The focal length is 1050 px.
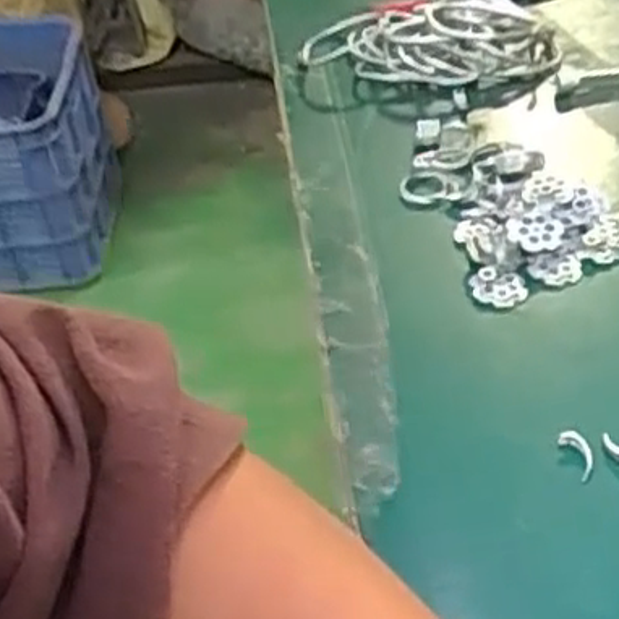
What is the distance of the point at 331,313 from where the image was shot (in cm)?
48.4

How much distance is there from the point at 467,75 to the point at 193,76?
145.3 cm

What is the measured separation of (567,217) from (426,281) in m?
0.075

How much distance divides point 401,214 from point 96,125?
4.189ft

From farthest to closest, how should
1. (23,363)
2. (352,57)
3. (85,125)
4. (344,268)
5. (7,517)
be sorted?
(85,125), (352,57), (344,268), (23,363), (7,517)

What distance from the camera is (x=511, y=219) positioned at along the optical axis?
1.645 ft

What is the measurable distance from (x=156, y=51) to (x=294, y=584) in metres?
1.828

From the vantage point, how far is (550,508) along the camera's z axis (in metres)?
0.391

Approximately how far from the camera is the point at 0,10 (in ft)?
5.341

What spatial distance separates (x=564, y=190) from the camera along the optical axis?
505 mm

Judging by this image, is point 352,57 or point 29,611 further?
point 352,57

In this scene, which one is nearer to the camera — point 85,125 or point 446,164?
point 446,164

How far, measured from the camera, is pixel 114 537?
10.43 inches

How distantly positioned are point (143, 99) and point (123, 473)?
1768mm

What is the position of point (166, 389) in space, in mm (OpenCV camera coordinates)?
(-36, 21, 275)

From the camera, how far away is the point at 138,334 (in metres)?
0.300

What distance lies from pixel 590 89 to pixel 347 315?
0.238 metres

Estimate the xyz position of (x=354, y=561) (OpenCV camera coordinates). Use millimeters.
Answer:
(12, 69, 284)

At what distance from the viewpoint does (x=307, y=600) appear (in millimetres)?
267

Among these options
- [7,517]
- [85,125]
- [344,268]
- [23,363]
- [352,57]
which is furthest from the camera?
[85,125]

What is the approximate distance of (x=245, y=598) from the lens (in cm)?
26.6

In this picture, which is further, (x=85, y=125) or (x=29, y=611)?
(x=85, y=125)

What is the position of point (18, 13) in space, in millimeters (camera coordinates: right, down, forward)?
(-404, -416, 1613)
